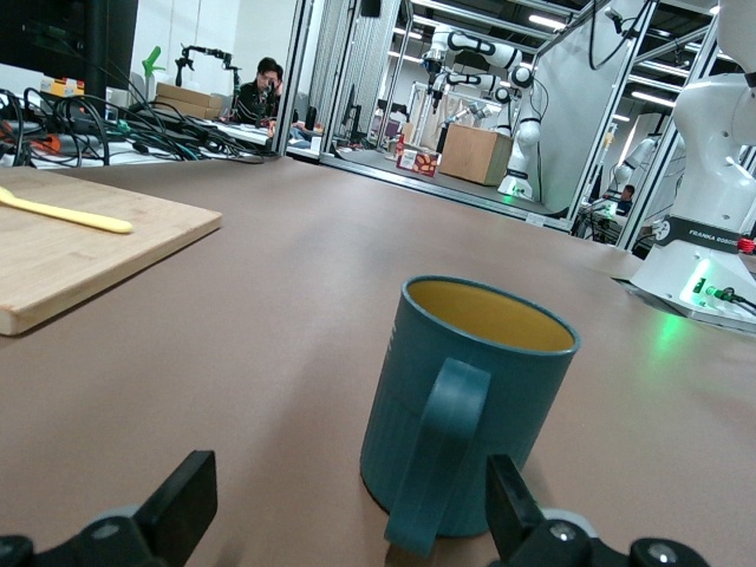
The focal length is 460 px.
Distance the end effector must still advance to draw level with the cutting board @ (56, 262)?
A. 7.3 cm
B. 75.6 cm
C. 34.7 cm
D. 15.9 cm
D
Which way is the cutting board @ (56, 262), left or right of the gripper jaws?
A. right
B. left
B
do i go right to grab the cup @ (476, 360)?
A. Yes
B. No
A
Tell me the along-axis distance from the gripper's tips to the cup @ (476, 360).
0.8 cm
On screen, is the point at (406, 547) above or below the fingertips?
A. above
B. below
B
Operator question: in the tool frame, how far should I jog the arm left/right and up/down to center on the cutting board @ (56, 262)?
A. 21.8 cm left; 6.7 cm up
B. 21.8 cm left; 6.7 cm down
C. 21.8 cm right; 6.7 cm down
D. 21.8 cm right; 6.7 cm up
A
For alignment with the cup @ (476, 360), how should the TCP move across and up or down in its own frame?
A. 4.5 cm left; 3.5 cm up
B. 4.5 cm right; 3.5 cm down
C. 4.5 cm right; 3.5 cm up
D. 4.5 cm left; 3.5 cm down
C
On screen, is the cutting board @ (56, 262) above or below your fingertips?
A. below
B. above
B
